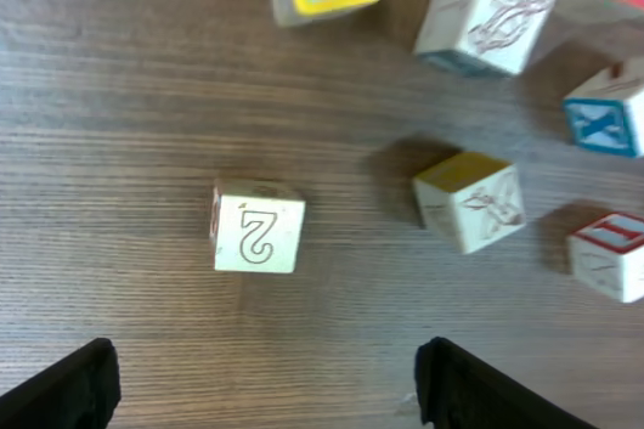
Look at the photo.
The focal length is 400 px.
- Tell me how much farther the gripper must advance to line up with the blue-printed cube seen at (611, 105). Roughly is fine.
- About 10cm.
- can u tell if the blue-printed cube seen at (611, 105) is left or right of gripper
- Hmm, right.
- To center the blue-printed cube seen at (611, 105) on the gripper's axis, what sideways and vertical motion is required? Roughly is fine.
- It's 14cm to the right and 4cm up in the gripper's frame.
